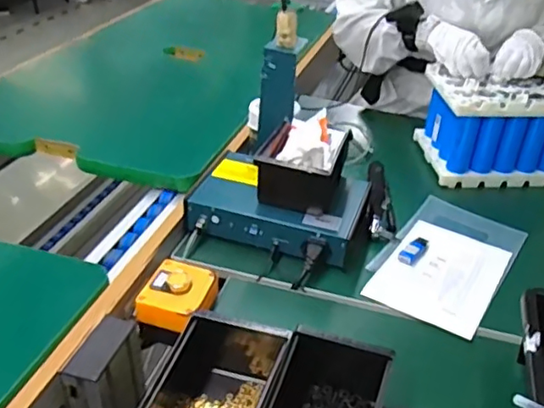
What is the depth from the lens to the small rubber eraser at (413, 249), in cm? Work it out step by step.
Edges: (425, 239), (402, 262)
Real size across the view ≈ 4.7 cm
Size in the image = sqrt((425 - 402)^2 + (262 - 239)^2) = 33 px
Focal length ≈ 580 px
Depth = focal length * real size / size in the image = 580 * 4.7 / 33 = 82.6 cm
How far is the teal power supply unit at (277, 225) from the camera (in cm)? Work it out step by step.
Edges: (190, 194), (354, 232)
Real size across the view ≈ 24.2 cm
Size in the image = sqrt((354 - 190)^2 + (232 - 194)^2) = 168 px
Depth = focal length * real size / size in the image = 580 * 24.2 / 168 = 83.5 cm
